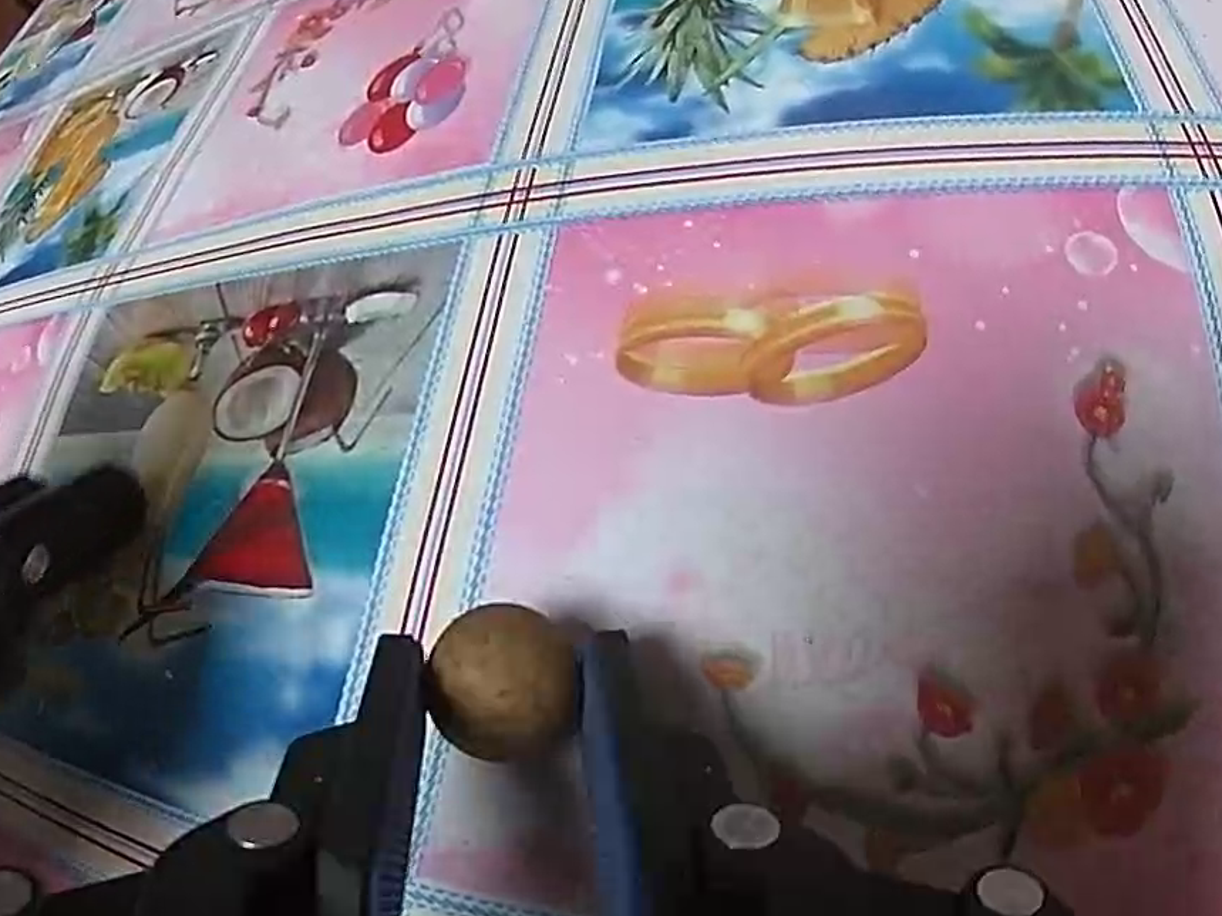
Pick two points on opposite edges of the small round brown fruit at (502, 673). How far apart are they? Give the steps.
True size ≈ 2.0 cm
Edges: (502, 603), (502, 761)
Size in the image = 761 - 603 = 158 px
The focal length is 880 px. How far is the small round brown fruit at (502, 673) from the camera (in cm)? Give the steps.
Depth = focal length × true size / size in the image = 880 × 2.0 / 158 = 11.1 cm
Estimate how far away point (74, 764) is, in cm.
15.9
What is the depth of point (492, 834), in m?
0.118
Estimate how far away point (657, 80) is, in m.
0.182
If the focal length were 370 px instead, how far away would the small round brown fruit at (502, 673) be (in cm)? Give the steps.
Depth = focal length × true size / size in the image = 370 × 2.0 / 158 = 4.7 cm
